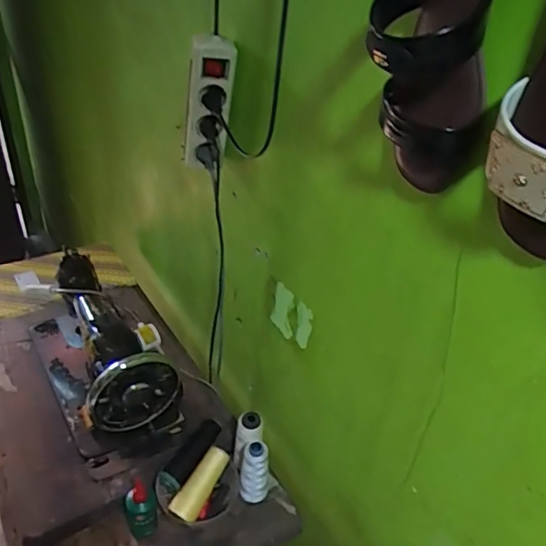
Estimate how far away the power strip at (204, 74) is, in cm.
73.1
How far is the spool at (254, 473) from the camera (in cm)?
81.4
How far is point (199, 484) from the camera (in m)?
0.769
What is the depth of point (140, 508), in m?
0.741
